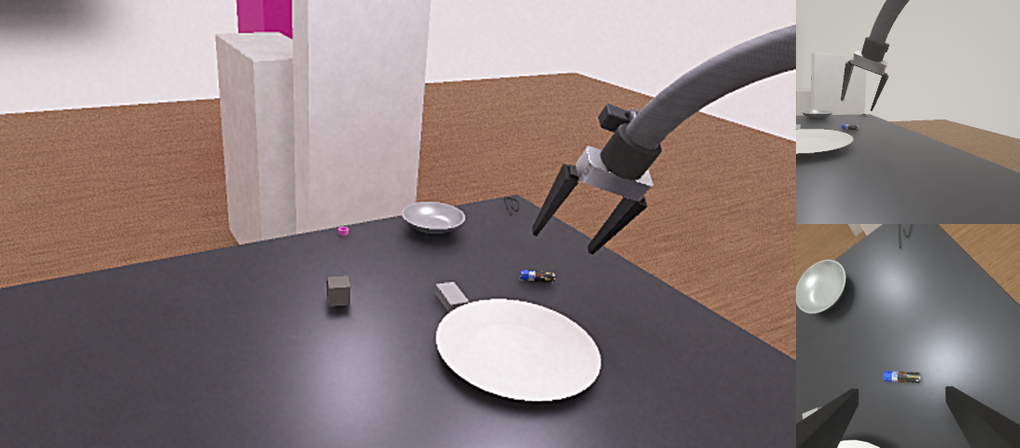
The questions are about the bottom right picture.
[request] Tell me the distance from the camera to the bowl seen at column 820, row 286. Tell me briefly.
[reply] Roughly 32.5 cm from the viewpoint.
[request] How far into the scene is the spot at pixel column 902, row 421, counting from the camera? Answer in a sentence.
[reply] That's 22.6 cm.
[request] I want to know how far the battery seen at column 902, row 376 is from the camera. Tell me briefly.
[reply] Looks like 22.8 cm.
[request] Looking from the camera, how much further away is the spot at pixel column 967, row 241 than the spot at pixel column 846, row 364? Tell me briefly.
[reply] Around 105.3 cm, I think.
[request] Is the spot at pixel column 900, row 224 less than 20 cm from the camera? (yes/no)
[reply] no
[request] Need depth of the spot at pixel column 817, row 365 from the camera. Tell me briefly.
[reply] 28.3 cm or so.
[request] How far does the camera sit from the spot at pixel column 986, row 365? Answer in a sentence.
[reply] It's about 21.9 cm away.
